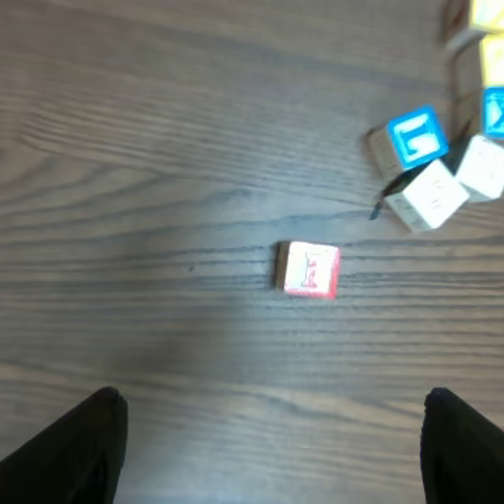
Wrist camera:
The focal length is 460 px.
Q1. Does the small cube located at (308,259) lie left or right of the jaws?
A1. right

Q2. Quick one: gripper-relative move to the yellow-faced cube located at (472,27), all three components? Report lengths in centimetres. Leave out the unit. Use signs: + is left and down and forward.
A2. [-12.2, -7.5, 22.8]

Q3. How much approach distance remains between the fingertips and the small cube located at (308,259)? Report lengths in centimetres. Leave out the unit.
A3. 15.5

